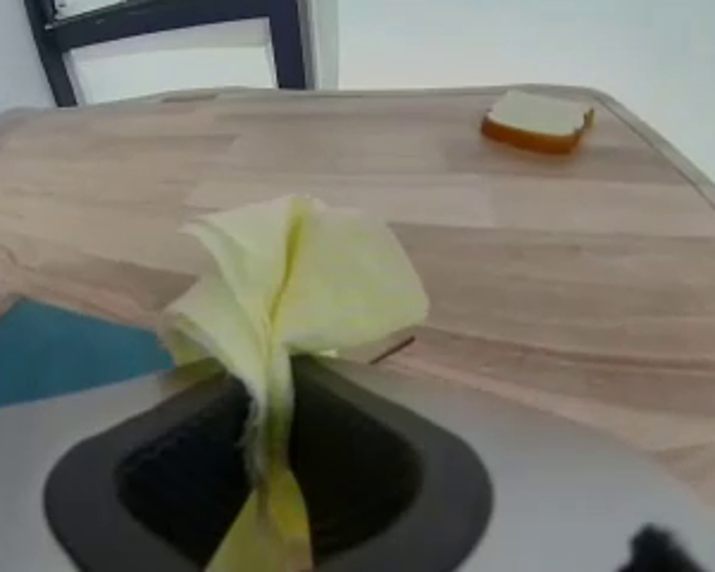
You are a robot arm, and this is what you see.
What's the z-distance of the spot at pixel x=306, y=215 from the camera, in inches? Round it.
5 in

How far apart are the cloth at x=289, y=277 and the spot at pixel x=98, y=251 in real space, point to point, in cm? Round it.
22 cm

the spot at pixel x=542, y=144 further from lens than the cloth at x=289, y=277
yes

